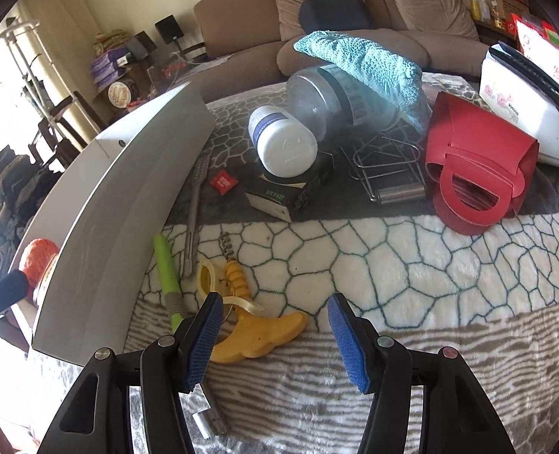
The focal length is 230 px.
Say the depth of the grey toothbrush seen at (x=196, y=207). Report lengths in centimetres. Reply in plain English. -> Looks like 24.7 centimeters.
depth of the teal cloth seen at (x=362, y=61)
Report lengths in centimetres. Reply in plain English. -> Estimated at 13.2 centimeters.
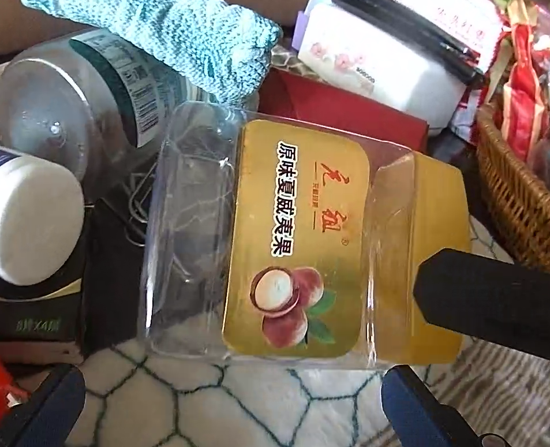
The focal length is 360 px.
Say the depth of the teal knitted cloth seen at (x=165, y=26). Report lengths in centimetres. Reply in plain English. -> Looks like 12.1 centimeters.
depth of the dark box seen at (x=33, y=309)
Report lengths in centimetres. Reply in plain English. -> Estimated at 11.3 centimeters.
